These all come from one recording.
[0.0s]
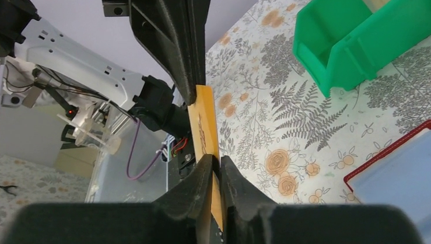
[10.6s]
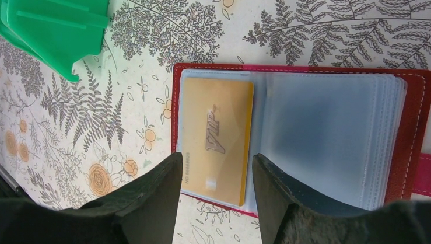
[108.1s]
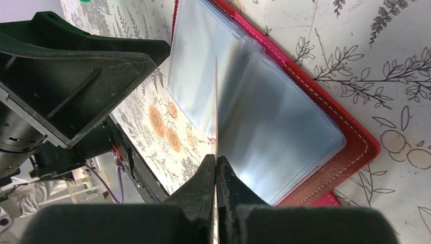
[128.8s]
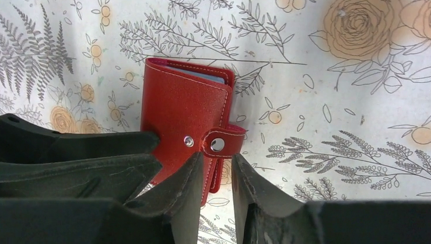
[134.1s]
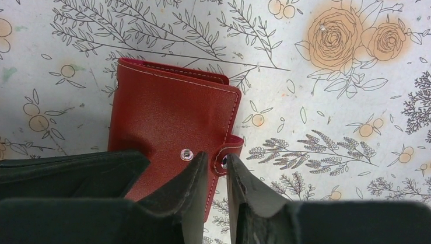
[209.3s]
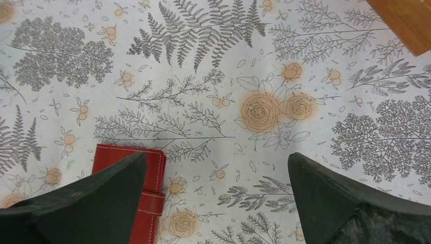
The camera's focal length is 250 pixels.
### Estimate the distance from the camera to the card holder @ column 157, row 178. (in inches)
9.8 inches.

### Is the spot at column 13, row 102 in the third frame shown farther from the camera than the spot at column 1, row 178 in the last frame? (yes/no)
No.

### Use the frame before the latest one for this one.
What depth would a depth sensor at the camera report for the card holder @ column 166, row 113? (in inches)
6.4 inches.

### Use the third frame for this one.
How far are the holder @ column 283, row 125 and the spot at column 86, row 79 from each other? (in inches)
5.2 inches.

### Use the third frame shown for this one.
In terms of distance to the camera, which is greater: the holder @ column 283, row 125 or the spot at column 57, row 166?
The spot at column 57, row 166.

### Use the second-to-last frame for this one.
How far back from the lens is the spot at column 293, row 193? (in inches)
8.2 inches.

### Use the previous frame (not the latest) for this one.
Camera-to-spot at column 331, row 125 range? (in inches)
7.6 inches.

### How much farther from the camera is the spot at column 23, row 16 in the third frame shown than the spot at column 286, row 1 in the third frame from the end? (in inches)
16.3 inches.

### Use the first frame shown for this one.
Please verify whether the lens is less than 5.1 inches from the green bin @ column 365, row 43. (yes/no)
No.

